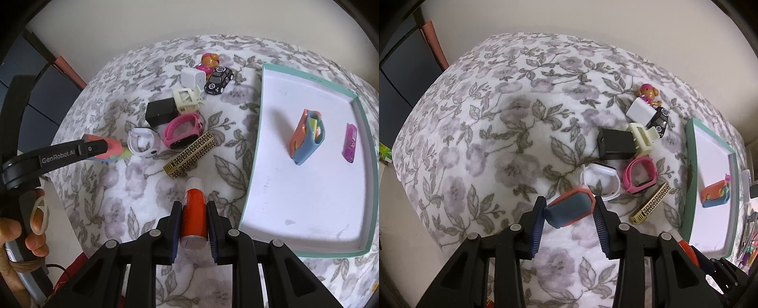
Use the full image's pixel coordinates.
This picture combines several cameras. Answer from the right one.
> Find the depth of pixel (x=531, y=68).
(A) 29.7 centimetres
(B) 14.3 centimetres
A
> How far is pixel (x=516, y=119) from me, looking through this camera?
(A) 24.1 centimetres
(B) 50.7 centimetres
A
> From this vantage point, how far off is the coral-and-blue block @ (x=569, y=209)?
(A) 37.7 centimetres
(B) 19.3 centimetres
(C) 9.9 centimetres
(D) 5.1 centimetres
C
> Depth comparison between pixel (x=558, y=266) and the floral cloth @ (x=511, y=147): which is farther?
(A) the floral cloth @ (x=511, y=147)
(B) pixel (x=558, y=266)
A
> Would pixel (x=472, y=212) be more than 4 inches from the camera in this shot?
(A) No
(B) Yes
B
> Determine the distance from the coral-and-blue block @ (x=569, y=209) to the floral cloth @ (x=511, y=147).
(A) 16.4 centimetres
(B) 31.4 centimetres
A
